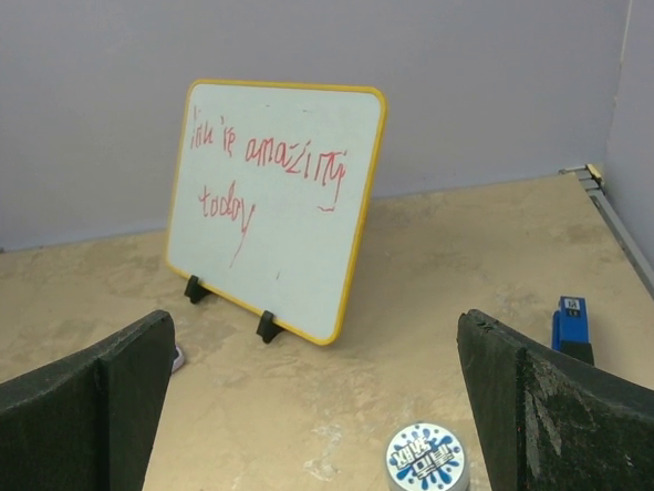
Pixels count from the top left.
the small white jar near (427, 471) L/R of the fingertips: right
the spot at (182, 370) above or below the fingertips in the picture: below
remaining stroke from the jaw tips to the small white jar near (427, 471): 23 millimetres
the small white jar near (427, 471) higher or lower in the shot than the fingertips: lower
